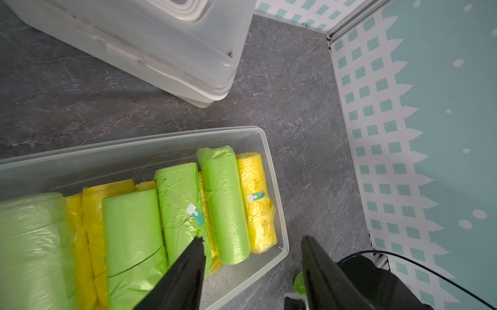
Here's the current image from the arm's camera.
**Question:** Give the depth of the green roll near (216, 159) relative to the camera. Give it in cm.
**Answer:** Around 23.1 cm

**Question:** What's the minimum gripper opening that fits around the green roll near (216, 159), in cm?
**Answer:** Around 4.4 cm

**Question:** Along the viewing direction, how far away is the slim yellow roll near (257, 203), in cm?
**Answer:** Around 25.6 cm

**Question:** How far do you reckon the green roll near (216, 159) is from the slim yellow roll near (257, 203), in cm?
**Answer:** Around 8.7 cm

